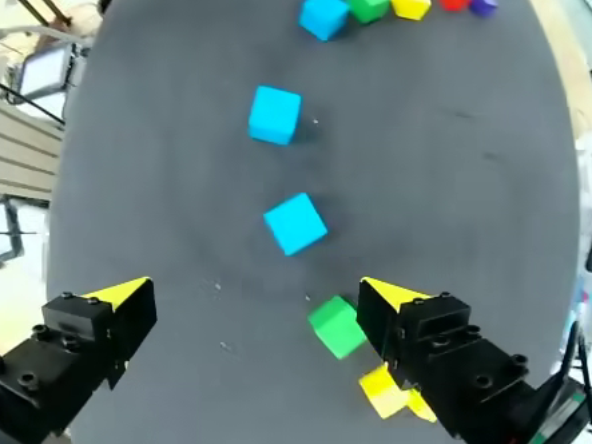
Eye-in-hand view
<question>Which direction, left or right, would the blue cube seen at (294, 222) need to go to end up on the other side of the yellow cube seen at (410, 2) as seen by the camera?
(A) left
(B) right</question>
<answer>B</answer>
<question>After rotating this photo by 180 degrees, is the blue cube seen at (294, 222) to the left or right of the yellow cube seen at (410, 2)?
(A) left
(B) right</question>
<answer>B</answer>
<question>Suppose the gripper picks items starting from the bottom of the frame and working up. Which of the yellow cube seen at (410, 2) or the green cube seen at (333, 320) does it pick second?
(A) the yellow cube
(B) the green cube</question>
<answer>A</answer>
